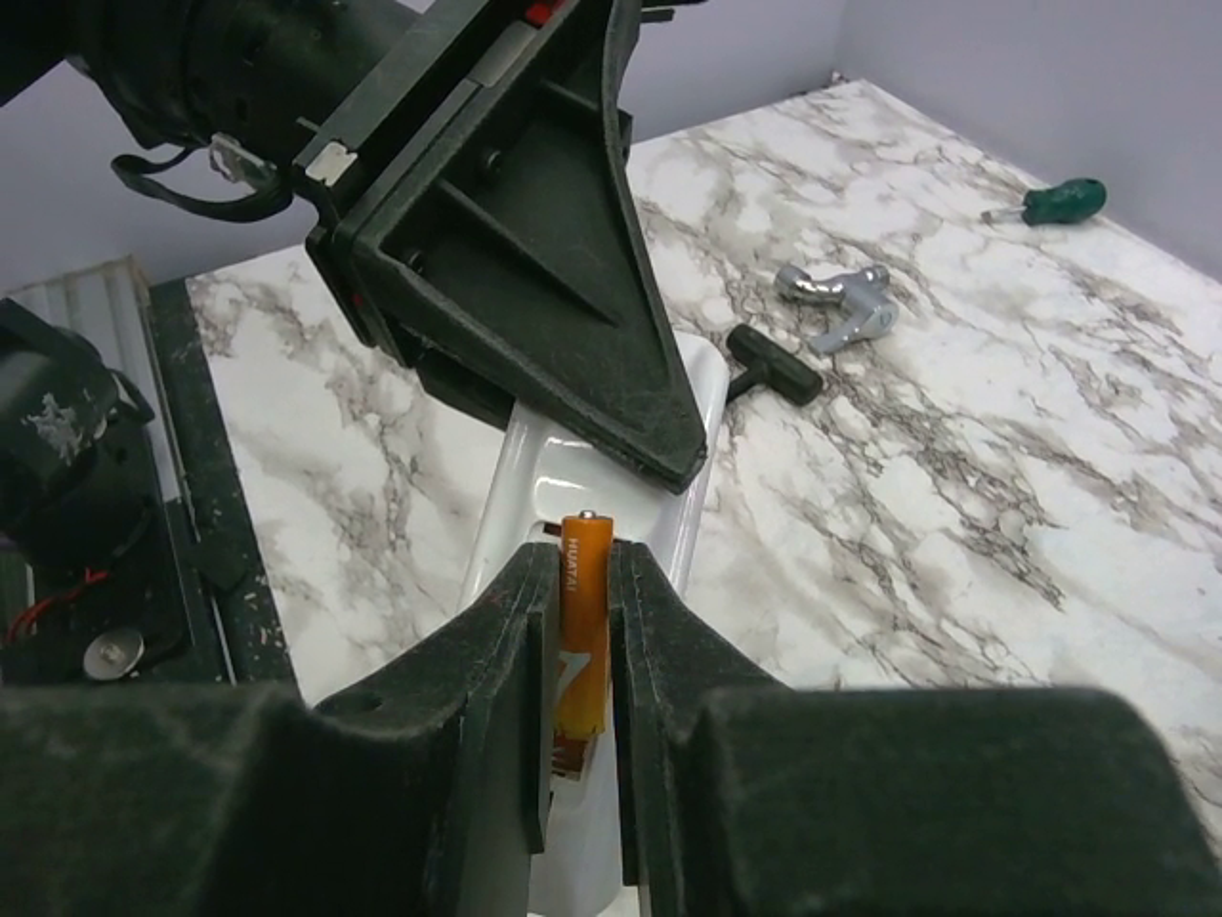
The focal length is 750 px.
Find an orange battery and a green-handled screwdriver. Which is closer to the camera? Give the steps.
Orange battery: pixel (587, 535), depth ≈ 14.6 cm
Green-handled screwdriver: pixel (1075, 199), depth ≈ 60.9 cm
Comparison: 14.6 < 60.9
Closer: orange battery
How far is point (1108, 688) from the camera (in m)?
0.38
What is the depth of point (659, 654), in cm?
8.8
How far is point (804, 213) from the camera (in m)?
0.64
